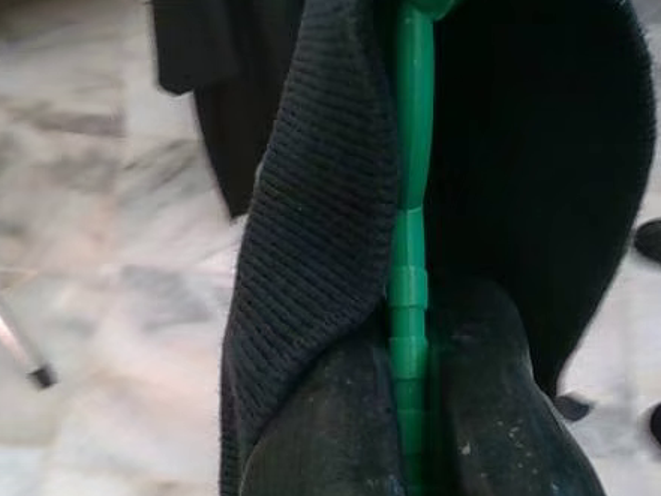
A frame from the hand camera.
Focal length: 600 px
Input: Please determine how far apart the spot at pixel [11, 481] and the spot at pixel [165, 279] are. In centimeters, please.
Output: 38.0 cm
Input: Which is the more faraway one, the spot at pixel [290, 405] or the spot at pixel [11, 481]?
Output: the spot at pixel [11, 481]
Input: Is the separation between the spot at pixel [95, 307] and the camera under 70 cm?
Output: no
